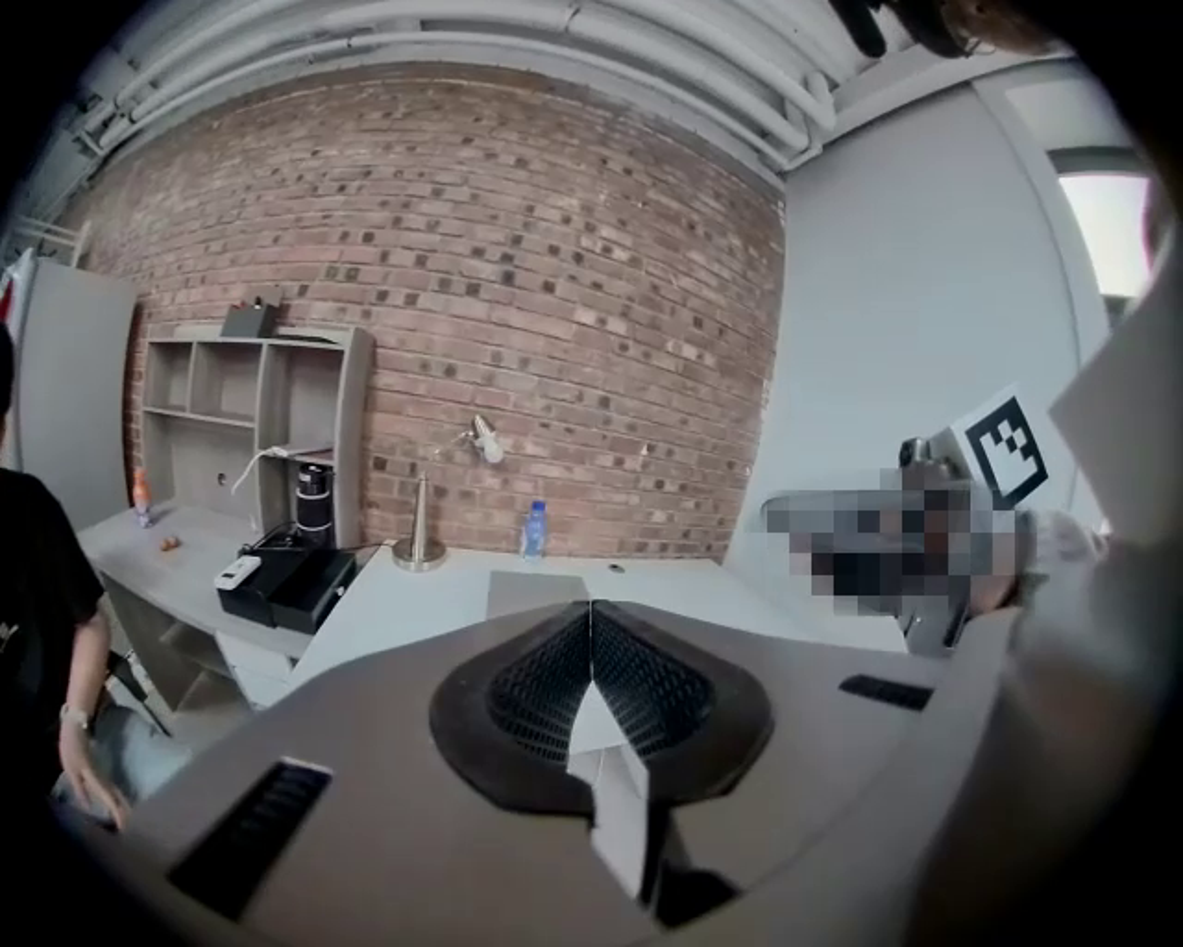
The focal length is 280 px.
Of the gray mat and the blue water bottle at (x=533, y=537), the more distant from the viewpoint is the blue water bottle.
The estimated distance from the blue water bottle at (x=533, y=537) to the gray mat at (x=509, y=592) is 216mm.
